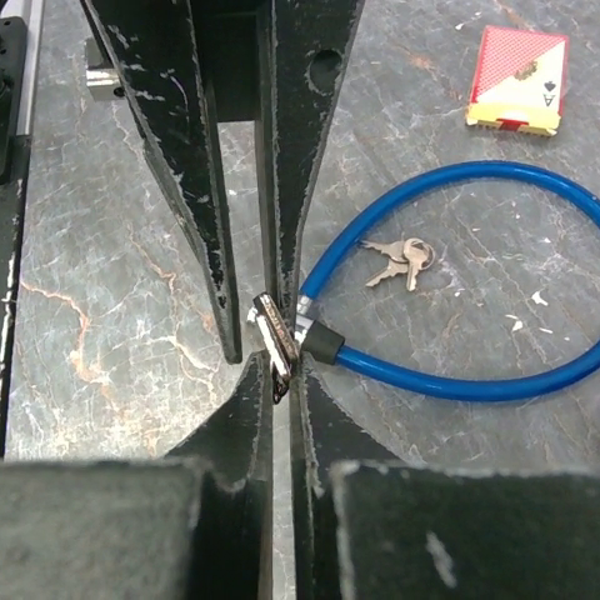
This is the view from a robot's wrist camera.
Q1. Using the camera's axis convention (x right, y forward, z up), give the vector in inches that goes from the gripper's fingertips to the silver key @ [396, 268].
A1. 2.9, 8.5, 1.6

